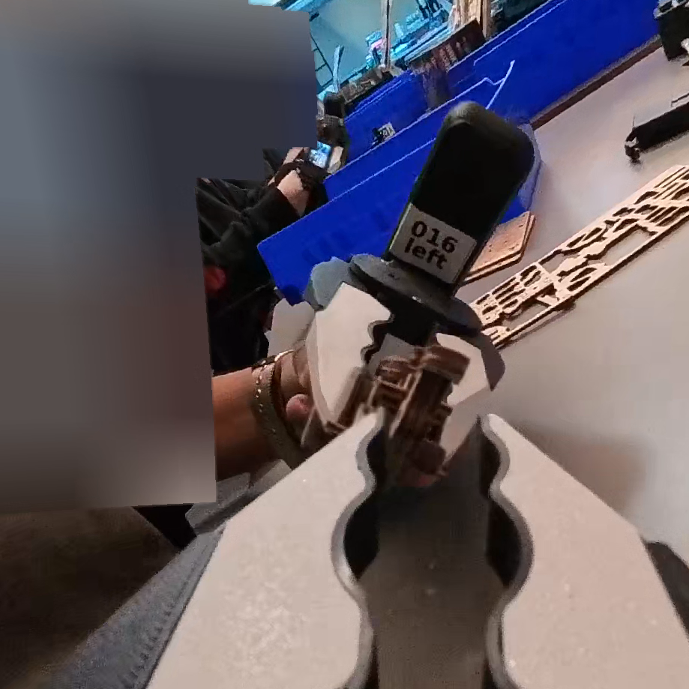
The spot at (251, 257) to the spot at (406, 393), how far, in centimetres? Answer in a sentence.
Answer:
The spot at (406, 393) lies at a distance from the spot at (251, 257) of about 118.6cm.
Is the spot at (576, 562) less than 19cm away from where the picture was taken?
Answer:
Yes.
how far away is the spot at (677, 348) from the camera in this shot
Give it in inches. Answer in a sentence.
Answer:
The distance from the camera to the spot at (677, 348) is 11.4in.
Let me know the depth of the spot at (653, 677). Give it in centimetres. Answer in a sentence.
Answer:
The depth of the spot at (653, 677) is 6.0cm.
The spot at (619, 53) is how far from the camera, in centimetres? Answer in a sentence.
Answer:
The depth of the spot at (619, 53) is 93.2cm.
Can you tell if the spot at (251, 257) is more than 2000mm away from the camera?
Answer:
No.
